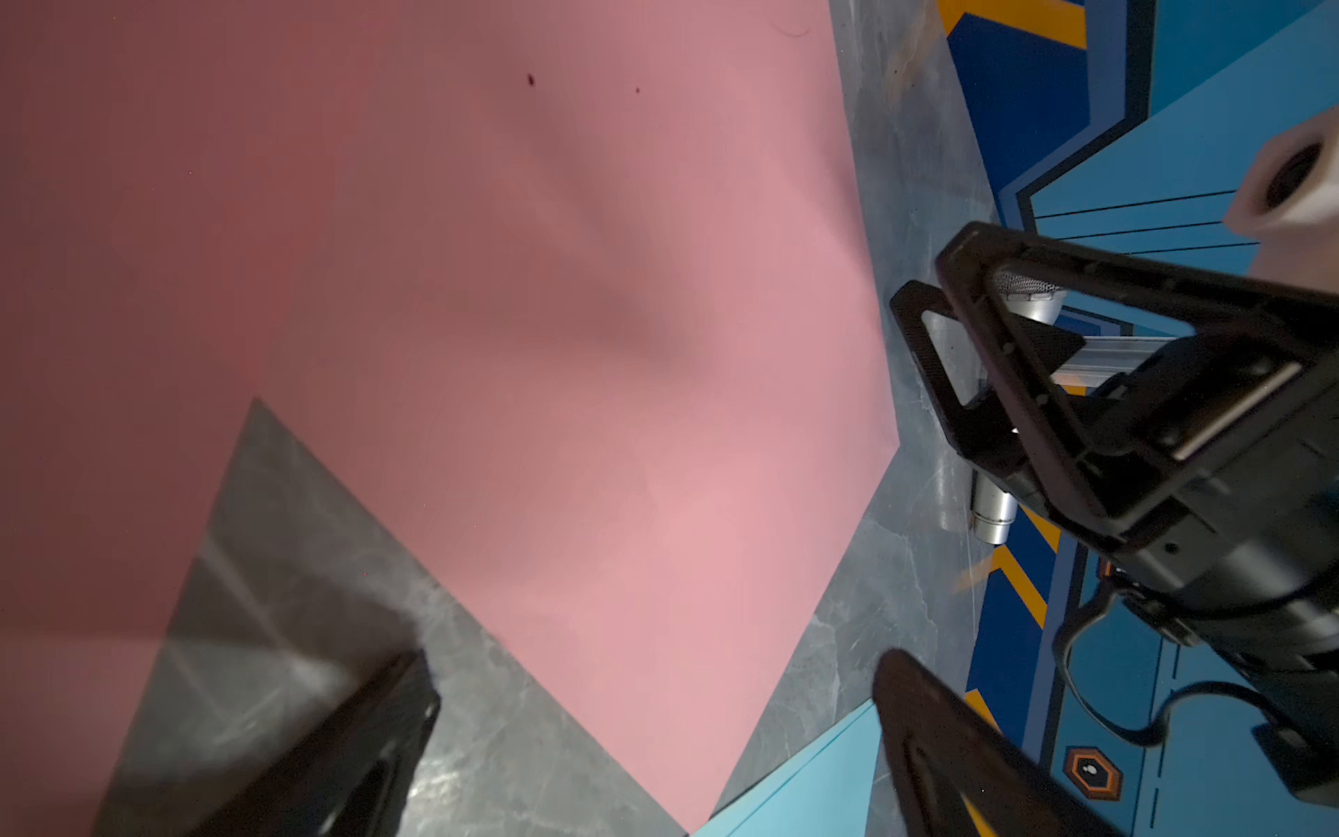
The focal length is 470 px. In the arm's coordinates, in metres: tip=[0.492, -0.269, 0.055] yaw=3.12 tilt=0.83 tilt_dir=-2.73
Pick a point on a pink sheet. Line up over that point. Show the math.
Pink sheet: at (579, 367)
Where the gripper would land: (557, 605)
Offset right in the picture ≈ 0.008 m
Offset up in the picture ≈ 0.057 m
Picture right, in the arm's axes = (cos(yaw), sin(yaw)) = (cos(3.12), sin(3.12)) = (-1.000, 0.022)
Picture up, in the arm's axes = (-sin(yaw), cos(yaw)) = (-0.022, -1.000)
Move = offset right × picture right + offset up × picture up = 0.008 × (-1.000, 0.022) + 0.057 × (-0.022, -1.000) = (-0.009, -0.057) m
Target = tip + move = (0.492, -0.269) + (-0.009, -0.057) = (0.483, -0.326) m
Distance to move = √((-0.009)² + (-0.057)²) = 0.058 m
Already lined up (within 0.02 m)? 0.058 ≥ 0.02, so no
